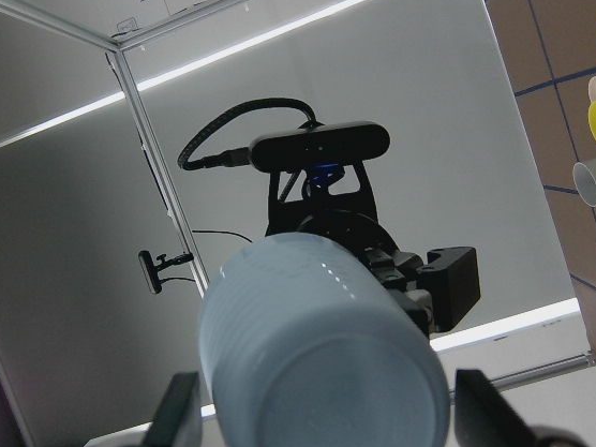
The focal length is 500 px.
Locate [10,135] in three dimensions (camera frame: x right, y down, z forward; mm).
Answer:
(-1454, -444, 2476)

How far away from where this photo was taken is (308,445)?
0.139m

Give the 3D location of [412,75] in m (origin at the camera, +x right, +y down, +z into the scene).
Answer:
(0.515, -0.668, 2.244)

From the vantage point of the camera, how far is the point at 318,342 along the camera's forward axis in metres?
0.130

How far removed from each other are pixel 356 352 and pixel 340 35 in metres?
2.292

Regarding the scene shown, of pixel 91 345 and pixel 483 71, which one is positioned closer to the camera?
pixel 483 71

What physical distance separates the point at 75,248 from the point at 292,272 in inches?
104.56

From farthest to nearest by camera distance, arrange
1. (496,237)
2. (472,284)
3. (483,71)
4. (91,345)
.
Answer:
(91,345), (496,237), (483,71), (472,284)

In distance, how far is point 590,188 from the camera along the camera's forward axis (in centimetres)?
82.2

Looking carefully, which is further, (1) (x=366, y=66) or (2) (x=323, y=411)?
(1) (x=366, y=66)

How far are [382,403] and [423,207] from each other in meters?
2.283

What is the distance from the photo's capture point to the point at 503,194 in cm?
229.9

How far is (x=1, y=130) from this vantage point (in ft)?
8.146

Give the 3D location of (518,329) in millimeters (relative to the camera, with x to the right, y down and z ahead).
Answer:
(1038, 500, 2383)

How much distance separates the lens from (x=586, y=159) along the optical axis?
3.181 ft

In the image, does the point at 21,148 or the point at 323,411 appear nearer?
the point at 323,411

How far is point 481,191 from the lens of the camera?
90.91 inches

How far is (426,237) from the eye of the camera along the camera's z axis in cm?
237.4

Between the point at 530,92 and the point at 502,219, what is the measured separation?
4.279ft

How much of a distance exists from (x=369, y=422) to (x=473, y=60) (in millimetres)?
2322

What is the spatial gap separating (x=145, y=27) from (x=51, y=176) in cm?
151.5

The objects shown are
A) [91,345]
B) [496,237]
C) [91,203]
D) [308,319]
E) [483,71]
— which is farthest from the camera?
[91,345]

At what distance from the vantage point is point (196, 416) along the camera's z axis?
144 millimetres
